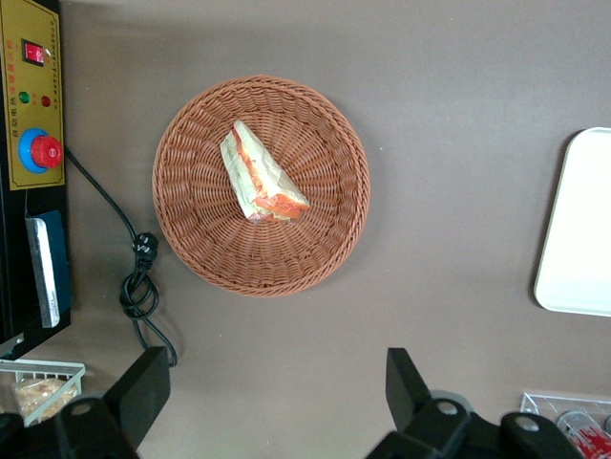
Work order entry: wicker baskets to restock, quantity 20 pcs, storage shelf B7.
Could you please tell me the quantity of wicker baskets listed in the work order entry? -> The listed quantity is 20 pcs.
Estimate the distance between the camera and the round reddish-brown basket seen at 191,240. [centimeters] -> Around 53.8 cm
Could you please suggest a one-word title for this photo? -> Lunchtime
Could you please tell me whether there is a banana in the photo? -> No, there is no banana in the photo.
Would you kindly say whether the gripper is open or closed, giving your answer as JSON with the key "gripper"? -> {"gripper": "open"}
